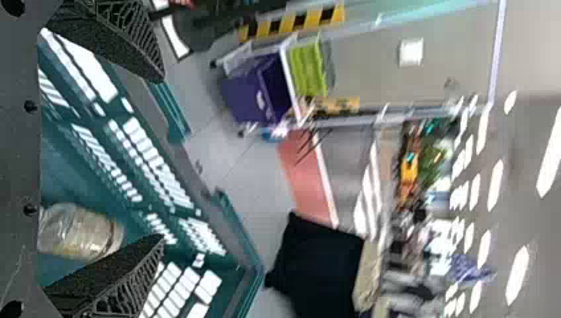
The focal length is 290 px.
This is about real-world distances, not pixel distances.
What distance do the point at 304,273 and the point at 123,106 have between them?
7.333ft

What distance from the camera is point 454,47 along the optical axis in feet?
5.462

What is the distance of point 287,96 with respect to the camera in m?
2.017

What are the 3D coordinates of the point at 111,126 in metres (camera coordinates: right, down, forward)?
(-0.202, -0.037, 0.341)

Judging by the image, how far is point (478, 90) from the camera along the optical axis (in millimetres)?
1734

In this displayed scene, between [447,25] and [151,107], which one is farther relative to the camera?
[447,25]

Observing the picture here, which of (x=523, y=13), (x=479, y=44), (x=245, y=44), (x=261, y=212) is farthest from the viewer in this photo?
(x=261, y=212)

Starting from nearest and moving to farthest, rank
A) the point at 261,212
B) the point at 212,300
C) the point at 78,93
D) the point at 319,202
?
the point at 78,93
the point at 212,300
the point at 261,212
the point at 319,202

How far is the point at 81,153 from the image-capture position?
1.415ft

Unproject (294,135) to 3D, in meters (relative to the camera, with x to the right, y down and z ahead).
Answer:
(0.149, -0.238, 3.106)

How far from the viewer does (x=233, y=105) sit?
1.876m

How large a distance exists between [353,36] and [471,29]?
656 mm

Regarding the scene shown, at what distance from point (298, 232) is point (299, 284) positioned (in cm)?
41.5

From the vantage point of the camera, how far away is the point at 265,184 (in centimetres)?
244.1

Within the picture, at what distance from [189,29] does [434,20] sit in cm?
144.1

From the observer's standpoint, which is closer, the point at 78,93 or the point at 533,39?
the point at 78,93

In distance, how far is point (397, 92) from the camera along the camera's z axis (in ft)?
6.370

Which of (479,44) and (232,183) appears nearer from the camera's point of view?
(479,44)

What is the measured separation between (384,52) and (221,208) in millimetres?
1804

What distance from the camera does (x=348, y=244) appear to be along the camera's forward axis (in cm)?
225.0

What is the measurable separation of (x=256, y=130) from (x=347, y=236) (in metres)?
1.116

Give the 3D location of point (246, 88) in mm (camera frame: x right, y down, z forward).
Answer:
(-206, -425, 1747)

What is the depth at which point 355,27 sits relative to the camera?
1.585m
